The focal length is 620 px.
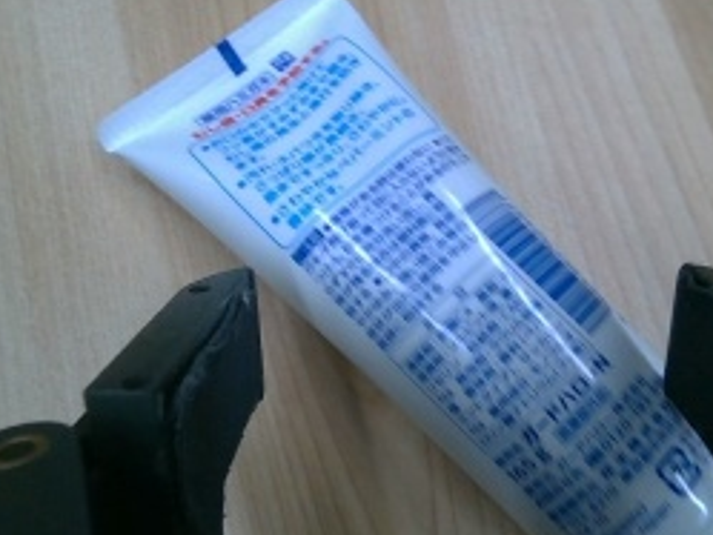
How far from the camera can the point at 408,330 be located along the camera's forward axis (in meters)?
0.108

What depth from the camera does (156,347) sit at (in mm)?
73

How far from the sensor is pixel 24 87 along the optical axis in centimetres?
14.3

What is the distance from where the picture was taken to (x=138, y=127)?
13.0 cm

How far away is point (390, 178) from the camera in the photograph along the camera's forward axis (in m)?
0.113

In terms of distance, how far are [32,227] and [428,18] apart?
10.1cm

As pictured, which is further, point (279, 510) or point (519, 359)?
point (279, 510)

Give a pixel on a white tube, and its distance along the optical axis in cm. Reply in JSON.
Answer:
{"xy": [436, 290], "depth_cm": 10.7}

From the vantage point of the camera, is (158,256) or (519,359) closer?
(519,359)

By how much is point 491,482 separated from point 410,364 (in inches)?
1.03

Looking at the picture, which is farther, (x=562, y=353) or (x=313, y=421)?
(x=313, y=421)

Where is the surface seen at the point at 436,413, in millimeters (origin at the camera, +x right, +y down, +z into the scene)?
(15, 26, 110)

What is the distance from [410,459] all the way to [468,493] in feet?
0.047

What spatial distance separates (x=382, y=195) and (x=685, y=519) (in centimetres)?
7.7

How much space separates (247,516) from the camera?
0.425 feet

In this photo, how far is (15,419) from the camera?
0.131m

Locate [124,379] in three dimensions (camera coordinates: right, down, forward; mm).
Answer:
(-23, 11, 66)

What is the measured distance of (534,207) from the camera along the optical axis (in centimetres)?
14.3
